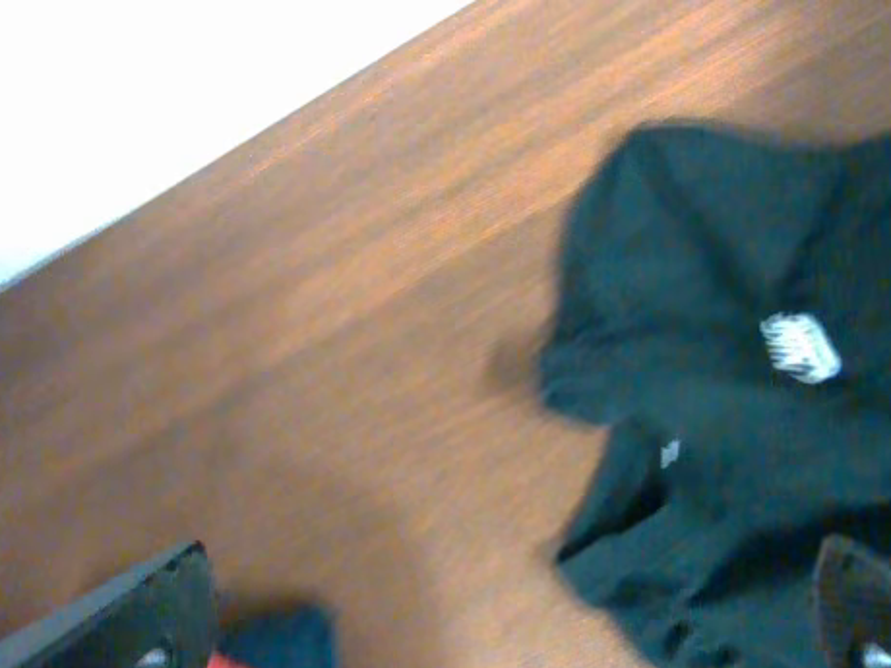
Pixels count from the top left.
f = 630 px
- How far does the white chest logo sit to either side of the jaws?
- 14.0 centimetres to the right
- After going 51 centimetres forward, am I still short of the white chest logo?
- no
